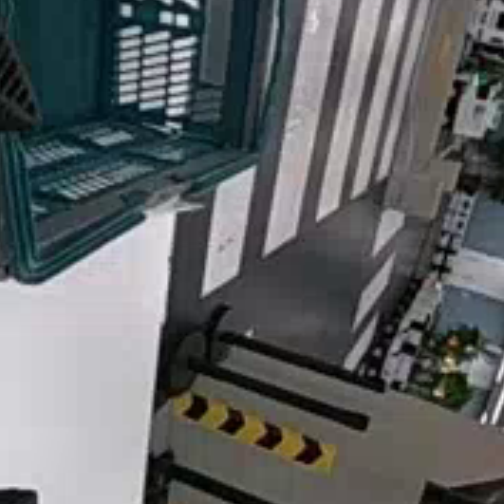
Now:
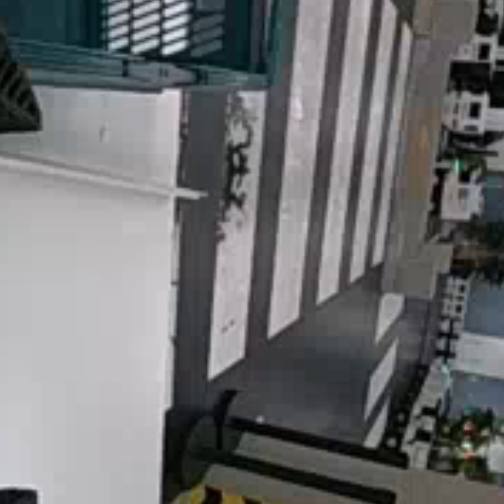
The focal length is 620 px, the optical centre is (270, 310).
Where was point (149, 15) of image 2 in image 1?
[156, 78]
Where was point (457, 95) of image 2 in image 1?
[486, 2]
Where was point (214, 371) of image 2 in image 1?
[208, 289]
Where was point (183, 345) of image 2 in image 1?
[179, 265]
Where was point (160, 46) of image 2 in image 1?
[165, 108]
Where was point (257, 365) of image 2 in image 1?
[250, 283]
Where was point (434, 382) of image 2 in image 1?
[425, 297]
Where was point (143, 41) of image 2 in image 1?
[150, 100]
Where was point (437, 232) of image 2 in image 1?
[447, 145]
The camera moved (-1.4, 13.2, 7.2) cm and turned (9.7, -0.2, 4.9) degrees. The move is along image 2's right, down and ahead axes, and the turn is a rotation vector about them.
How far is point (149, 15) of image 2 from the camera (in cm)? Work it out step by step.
Same point in image 1: (156, 78)
Lens distortion: small
With the camera's turn undone = (156, 78) rotated by (-9.7, 0.2, -4.9) degrees = (149, 201)
Disparity in y = 201 − 15 = 186 px
Pixels from centre = 201 − 310 = -109 px
Depth = (focal length × move down − pixels from centre × move ahead) / disparity = (620 × 13.2 − (-109) × 7.2) / 186 = (8184 − (-784.8)) / 186 = 8968.8 / 186 = 48.2 cm
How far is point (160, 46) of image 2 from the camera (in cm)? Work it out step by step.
Same point in image 1: (165, 108)
Lens distortion: small
With the camera's turn undone = (165, 108) rotated by (-9.7, 0.2, -4.9) degrees = (159, 228)
Disparity in y = 228 − 46 = 182 px
Pixels from centre = 228 − 310 = -82 px
Depth = (focal length × move down − pixels from centre × move ahead) / disparity = (620 × 13.2 − (-82) × 7.2) / 182 = (8184 − (-590.4)) / 182 = 8774.4 / 182 = 48.2 cm
